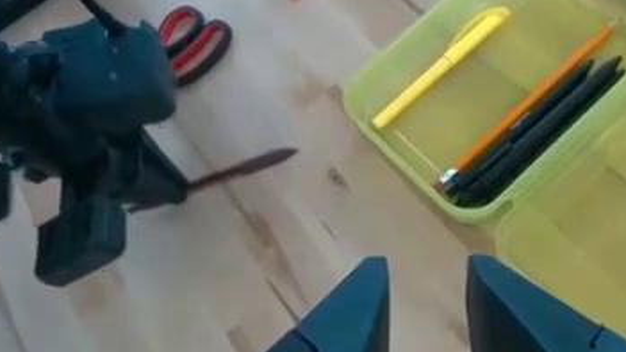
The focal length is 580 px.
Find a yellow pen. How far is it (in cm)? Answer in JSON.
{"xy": [484, 24], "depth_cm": 44.1}
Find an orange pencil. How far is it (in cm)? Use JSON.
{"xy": [598, 40], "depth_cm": 42.2}
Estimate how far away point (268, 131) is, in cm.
46.0
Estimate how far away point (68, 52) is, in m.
0.33
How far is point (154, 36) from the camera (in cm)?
33.6
